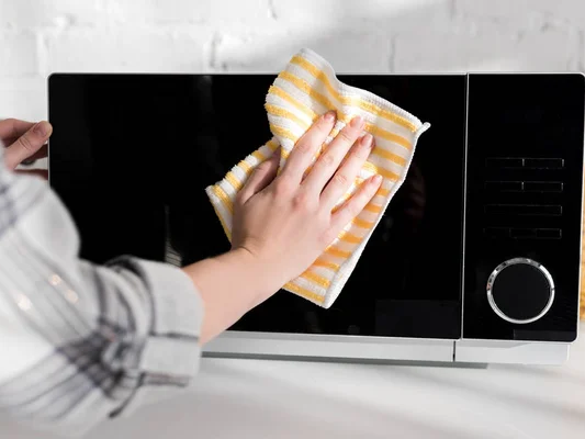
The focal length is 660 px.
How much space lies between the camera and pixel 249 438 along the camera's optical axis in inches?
21.5

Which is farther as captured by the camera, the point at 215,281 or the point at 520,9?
the point at 520,9

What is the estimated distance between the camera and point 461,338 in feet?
2.23

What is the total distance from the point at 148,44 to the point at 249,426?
622mm

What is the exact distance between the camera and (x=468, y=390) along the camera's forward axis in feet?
2.14

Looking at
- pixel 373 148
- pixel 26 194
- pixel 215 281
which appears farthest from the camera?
pixel 373 148

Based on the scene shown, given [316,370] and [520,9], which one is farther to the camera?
[520,9]

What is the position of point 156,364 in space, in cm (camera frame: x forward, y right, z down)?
(38, -8, 8)

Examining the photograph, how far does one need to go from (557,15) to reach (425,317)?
0.51 metres

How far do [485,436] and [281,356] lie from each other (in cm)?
26

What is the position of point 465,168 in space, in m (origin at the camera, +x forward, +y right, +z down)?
(0.66, 0.17, -0.05)

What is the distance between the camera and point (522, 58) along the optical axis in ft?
3.05

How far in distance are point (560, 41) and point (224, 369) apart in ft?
2.12

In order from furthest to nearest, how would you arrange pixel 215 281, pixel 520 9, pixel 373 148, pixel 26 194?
pixel 520 9, pixel 373 148, pixel 215 281, pixel 26 194

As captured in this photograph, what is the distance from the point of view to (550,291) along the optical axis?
0.66m

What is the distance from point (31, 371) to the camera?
350 millimetres

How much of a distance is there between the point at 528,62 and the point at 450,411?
0.55 metres

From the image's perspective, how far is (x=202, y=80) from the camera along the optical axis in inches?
26.7

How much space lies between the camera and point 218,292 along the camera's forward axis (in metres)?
0.48

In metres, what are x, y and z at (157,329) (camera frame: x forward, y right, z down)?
(0.38, -0.08, 0.06)

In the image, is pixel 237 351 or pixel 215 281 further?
pixel 237 351

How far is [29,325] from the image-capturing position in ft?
1.12

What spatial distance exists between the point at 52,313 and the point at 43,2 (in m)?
0.78
